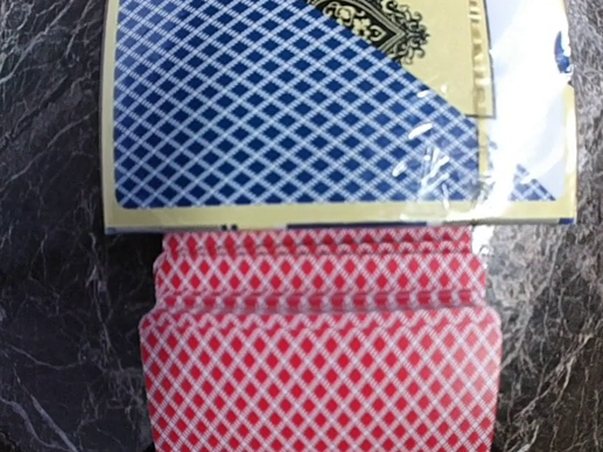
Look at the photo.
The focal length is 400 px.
[request] The blue-and-yellow card box at x=332, y=87 is how far from the camera?
A: 0.029 m
B: 0.063 m
[reply] B
[request] Does the surface at x=85, y=91 sit beyond the 0.2 m mark from the camera?
A: No
B: Yes
[reply] A
[request] I need to know if the surface at x=385, y=228 is closer than 0.05 m to the camera.
A: Yes
B: No
[reply] B
[request] Could you tell me how far apart the surface at x=385, y=228 and the blue-and-yellow card box at x=332, y=87 really are?
A: 0.014 m
B: 0.025 m
C: 0.044 m
D: 0.008 m
[reply] B
[request] How far into the scene is the surface at x=51, y=411, counting from the camera?
A: 0.183 m
B: 0.097 m
[reply] B
[request] Say the depth of the surface at x=402, y=150.
A: 0.134 m
B: 0.064 m
[reply] B
[request] Is the surface at x=77, y=36 more distant from the camera than 0.2 m?
A: No
B: Yes
[reply] A
